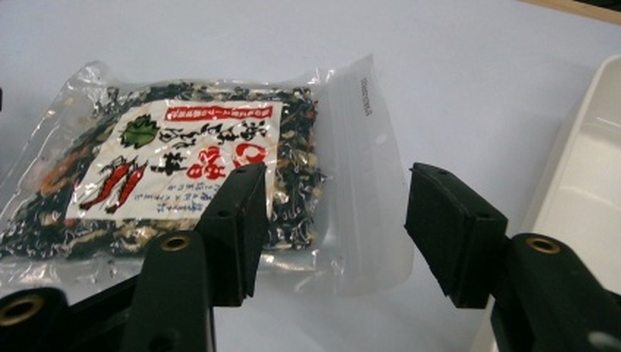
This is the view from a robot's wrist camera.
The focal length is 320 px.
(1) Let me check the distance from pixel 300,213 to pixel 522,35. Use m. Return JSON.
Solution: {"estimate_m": 0.268}
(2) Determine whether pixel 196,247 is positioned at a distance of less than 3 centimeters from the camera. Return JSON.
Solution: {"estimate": false}
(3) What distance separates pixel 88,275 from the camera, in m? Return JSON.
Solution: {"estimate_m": 0.165}
